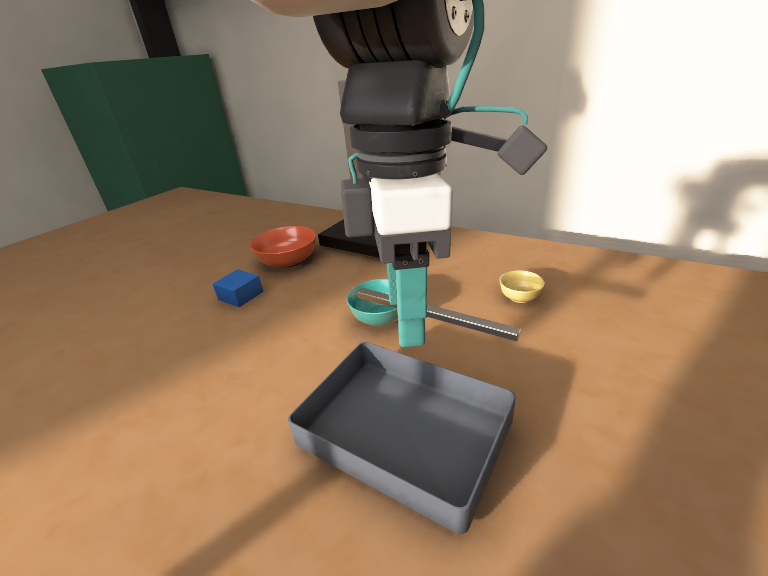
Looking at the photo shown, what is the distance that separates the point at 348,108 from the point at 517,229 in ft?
3.947

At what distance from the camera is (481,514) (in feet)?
1.290

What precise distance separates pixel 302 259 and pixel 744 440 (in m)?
0.765

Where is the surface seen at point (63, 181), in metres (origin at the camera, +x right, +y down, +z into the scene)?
(-1.424, -0.473, 1.742)

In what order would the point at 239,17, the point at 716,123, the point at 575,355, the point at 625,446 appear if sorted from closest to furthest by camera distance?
1. the point at 625,446
2. the point at 575,355
3. the point at 716,123
4. the point at 239,17

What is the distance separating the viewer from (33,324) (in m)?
0.775

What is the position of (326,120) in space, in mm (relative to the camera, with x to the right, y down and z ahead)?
(-226, -659, 1542)

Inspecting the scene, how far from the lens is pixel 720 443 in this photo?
437 millimetres

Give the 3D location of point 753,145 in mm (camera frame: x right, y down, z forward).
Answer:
(882, -340, 936)

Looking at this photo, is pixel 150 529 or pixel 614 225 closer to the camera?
pixel 150 529

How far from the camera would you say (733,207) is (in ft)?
3.320

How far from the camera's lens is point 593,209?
118.9 centimetres

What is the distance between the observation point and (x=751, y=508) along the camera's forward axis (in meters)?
0.377

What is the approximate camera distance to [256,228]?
1119mm

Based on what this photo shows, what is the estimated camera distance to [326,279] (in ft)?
2.725

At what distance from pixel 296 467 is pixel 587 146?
44.49 inches

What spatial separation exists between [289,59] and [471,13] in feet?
4.934

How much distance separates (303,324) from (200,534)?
1.163ft

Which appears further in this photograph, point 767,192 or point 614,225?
point 614,225

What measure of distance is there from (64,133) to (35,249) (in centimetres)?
90.2

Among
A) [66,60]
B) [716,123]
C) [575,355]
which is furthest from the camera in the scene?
[66,60]

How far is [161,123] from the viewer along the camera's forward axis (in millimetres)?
1566

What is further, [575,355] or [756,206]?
[756,206]
